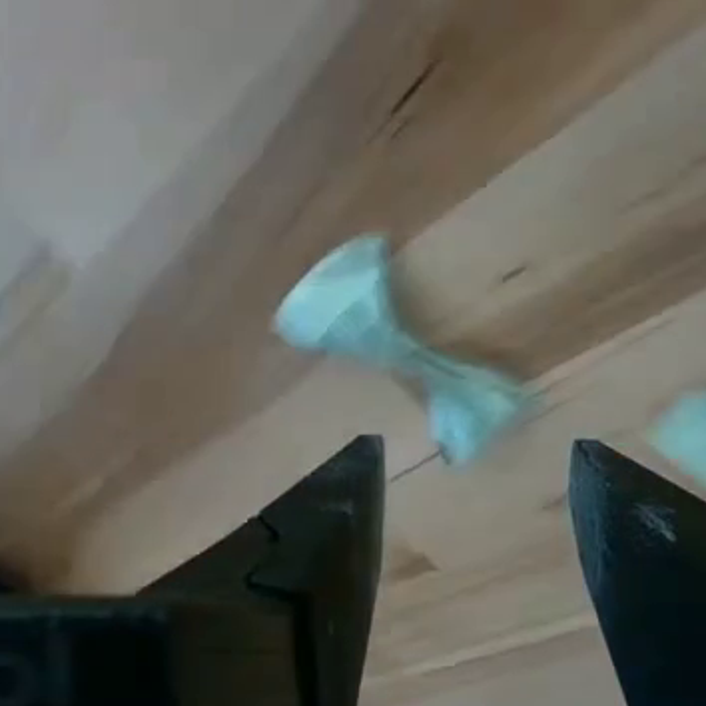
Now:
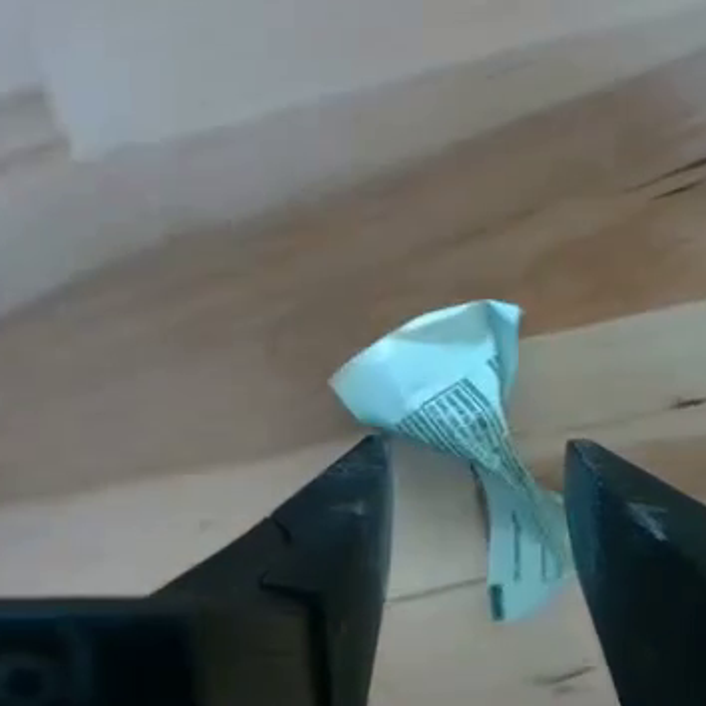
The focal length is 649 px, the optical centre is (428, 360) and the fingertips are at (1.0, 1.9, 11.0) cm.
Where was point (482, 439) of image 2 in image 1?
[376, 343]
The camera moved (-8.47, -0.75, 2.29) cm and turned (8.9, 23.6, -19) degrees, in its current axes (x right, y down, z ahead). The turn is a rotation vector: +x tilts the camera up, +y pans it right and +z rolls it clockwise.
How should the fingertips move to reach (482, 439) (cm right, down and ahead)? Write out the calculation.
Match in image 1: (376, 343)
Lens distortion: small
Without the rotation = (376, 343) rotated by (-8.9, -23.6, 19) degrees = (76, 381)
Parallax in x = 76 - 482 = -406 px
Pixels from centre = 76 - 428 = -352 px
Depth = (focal length * move right - pixels from centre * move ahead) / parallax = (649 * (-8.47) - (-352) * 2.29) / (-406) = (-5497.03 - (-806.08)) / (-406) = -4690.95 / (-406) = 11.6 cm
Right of the camera = (x - centre x) * depth / focal length = (482 - 428) * 11.6 / 649 = 1.0 cm
Down from the camera = (y - centre y) * depth / focal length = (439 - 360) * 11.6 / 649 = 1.4 cm
Offset = (right, down, depth) - fingertips = (1.0, 1.4, 11.6) - (1.0, 1.9, 11.0) = (0.0, -0.5, 0.6) cm
Between the fingers? maybe
